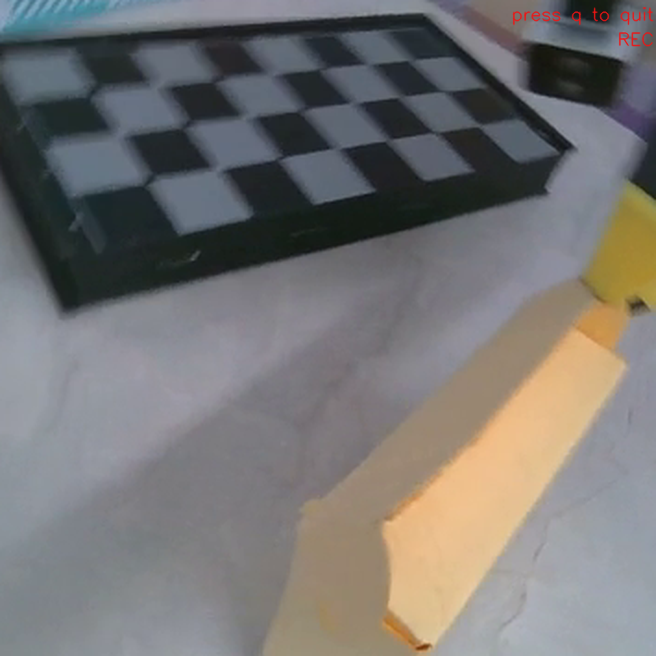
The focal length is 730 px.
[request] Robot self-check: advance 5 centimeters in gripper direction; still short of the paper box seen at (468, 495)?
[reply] Yep
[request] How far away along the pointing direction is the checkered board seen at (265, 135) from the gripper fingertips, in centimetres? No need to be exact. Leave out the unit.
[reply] 36
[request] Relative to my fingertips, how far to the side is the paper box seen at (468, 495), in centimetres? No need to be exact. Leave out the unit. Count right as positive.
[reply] 4
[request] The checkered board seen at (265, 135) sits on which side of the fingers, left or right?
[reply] left
